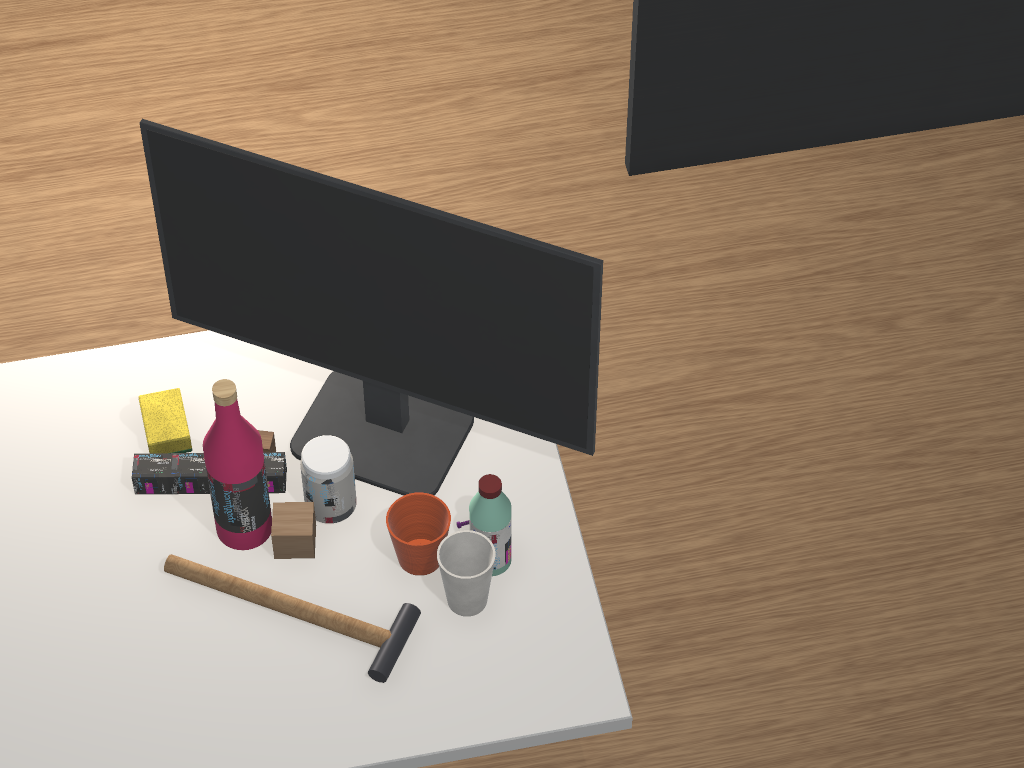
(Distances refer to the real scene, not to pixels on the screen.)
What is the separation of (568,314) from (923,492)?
4.164 feet

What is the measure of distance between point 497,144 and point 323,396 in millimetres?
1285

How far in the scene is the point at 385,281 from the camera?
10.301 feet

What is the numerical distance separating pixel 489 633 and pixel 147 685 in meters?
0.445

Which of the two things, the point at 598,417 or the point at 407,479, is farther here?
the point at 598,417

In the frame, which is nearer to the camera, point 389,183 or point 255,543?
point 255,543

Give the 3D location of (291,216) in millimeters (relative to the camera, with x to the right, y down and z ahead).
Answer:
(-278, -211, 3115)

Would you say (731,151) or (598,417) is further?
(731,151)

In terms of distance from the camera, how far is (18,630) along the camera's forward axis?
3216 mm

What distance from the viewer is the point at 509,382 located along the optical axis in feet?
10.491

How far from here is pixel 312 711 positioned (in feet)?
10.302

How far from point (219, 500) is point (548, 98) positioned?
169.2 cm

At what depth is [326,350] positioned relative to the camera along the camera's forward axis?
10.847 ft

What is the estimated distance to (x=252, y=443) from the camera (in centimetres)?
315.1

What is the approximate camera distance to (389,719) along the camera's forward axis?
3.133 metres

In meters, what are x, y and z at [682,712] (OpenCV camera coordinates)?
(0.266, 0.513, 3.858)

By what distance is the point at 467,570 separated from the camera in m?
3.238
